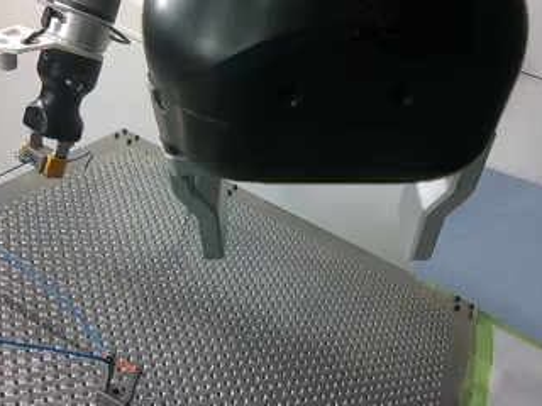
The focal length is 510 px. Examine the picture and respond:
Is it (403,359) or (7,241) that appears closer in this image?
(7,241)

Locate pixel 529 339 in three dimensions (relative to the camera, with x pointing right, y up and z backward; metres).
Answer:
(0.497, -0.263, -0.986)

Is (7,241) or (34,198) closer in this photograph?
(7,241)

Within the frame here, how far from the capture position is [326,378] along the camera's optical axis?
73.0 centimetres

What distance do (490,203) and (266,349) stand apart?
0.849 meters

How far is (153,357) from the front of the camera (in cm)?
66.2

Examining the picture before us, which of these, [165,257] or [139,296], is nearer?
[139,296]

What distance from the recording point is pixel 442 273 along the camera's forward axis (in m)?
1.168

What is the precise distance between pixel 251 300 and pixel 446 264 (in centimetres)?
57.3

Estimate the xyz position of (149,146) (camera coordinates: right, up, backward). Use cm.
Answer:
(-25.9, 12.1, -110.8)

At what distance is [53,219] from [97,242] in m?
0.082

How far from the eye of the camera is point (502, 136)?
1.386m

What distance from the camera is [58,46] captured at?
0.628m

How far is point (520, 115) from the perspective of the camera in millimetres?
1349

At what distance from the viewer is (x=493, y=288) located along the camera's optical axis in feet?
3.761

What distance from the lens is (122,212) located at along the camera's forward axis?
35.05 inches

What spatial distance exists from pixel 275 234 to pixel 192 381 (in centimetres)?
39.3

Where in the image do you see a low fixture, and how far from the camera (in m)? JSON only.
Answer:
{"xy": [121, 381], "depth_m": 0.618}
